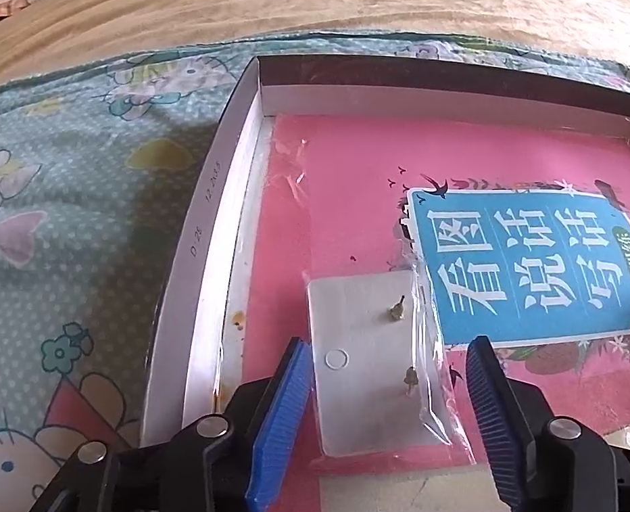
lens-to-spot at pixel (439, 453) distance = 117 mm
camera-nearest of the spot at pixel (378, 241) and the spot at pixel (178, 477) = the spot at pixel (178, 477)
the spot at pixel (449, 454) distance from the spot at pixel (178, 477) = 88 mm
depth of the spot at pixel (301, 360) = 112 mm
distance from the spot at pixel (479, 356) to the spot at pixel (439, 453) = 40 mm
